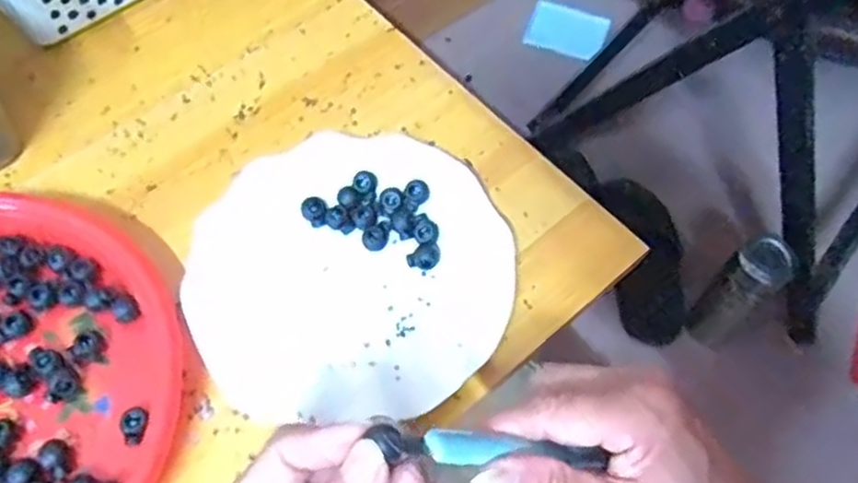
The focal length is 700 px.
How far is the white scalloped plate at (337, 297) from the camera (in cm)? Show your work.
Edges: (182, 278), (516, 276)
Real size ≈ 19.6 cm
Apparent size = √((516 − 182)² + (278 − 276)²) = 334 px
Depth = focal length × real size / apparent size = 700 × 19.6 / 334 = 41.1 cm
